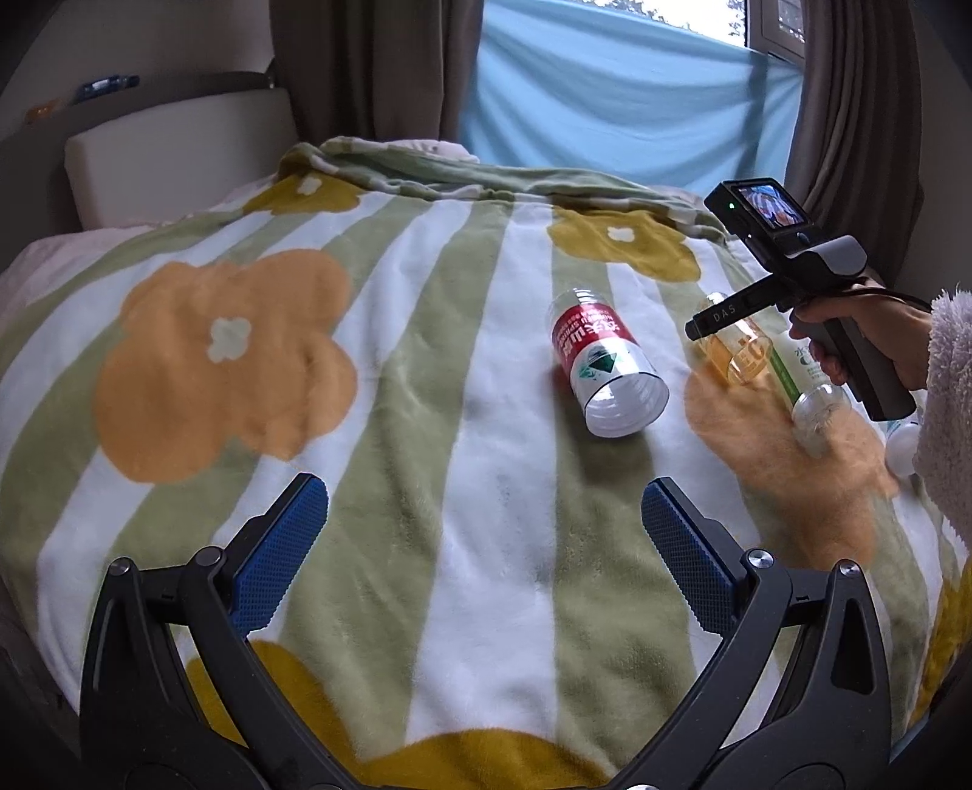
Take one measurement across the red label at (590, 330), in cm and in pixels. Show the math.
True span ≈ 5.6 cm
Opposite edges: (554, 349), (618, 317)
Span in the image = √((618 − 554)² + (349 − 317)²) = 72 px
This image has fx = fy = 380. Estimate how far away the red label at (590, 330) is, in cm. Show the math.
Distance = focal length × true span / span in the image = 380 × 5.6 / 72 = 29.6 cm
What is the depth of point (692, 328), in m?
0.305
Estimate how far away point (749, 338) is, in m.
0.290
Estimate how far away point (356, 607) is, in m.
0.153
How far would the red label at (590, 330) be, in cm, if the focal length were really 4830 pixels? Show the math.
Distance = focal length × true span / span in the image = 4830 × 5.6 / 72 = 375.7 cm
